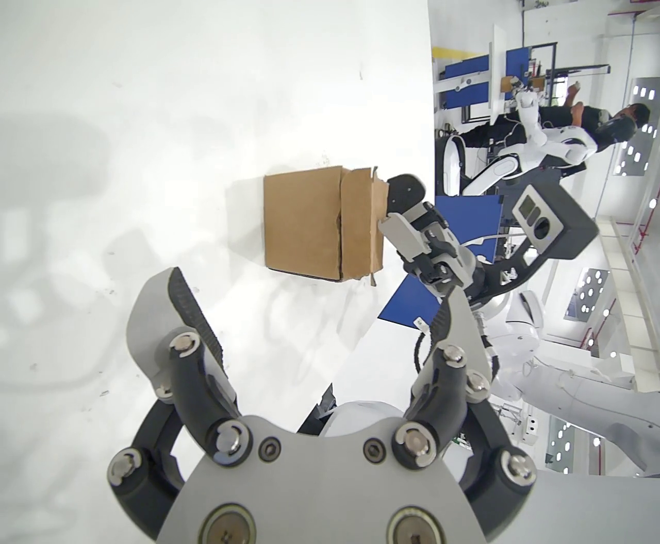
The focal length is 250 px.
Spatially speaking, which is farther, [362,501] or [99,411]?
[99,411]

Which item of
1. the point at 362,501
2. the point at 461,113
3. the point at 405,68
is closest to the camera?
the point at 362,501

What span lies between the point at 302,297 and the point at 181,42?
0.757ft

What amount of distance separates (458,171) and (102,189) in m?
2.577

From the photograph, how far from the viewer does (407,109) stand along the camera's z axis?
408 mm

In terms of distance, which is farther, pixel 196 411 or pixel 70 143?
pixel 70 143

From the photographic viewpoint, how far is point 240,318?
0.721 feet

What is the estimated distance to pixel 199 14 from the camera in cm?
14.9

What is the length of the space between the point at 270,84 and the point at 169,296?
0.674 ft

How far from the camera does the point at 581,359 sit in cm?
527.4

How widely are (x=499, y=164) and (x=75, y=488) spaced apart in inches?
105.09

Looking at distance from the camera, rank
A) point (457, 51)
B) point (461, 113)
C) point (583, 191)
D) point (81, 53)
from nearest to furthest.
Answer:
point (81, 53) < point (457, 51) < point (461, 113) < point (583, 191)

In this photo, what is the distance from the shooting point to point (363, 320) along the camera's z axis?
0.413 metres

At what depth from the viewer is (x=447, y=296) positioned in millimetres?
113

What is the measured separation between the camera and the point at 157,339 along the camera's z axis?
0.080 metres

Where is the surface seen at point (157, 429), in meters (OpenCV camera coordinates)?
(-0.051, 0.047, 0.074)

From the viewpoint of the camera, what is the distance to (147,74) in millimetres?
136

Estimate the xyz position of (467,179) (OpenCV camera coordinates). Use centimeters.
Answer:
(136.1, -92.4, 224.8)

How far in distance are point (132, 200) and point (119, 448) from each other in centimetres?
16.6

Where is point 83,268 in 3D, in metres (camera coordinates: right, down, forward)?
(-0.132, -0.006, 0.130)

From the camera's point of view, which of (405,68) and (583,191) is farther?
(583,191)

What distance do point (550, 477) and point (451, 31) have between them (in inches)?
147.72

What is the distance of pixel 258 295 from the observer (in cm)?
23.2
